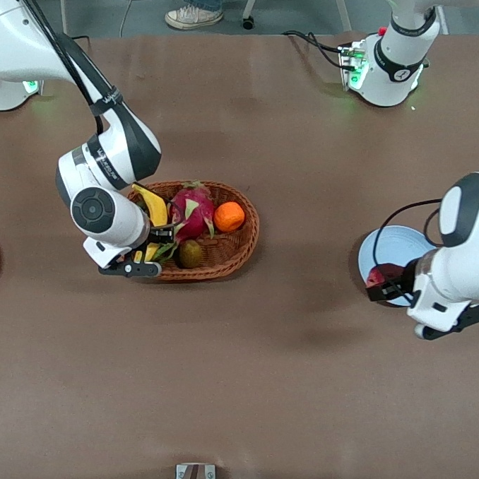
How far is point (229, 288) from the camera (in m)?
1.103
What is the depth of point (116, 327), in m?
1.077
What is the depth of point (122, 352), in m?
1.055
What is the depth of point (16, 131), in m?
1.270
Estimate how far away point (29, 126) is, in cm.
127.5
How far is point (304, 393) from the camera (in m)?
1.015
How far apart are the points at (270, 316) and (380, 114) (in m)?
0.648
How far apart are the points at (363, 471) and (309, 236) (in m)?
0.528
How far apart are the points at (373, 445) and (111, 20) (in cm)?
235.4
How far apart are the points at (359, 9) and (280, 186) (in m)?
1.808
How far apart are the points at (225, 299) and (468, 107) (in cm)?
86.2
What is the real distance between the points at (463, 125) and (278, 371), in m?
0.839
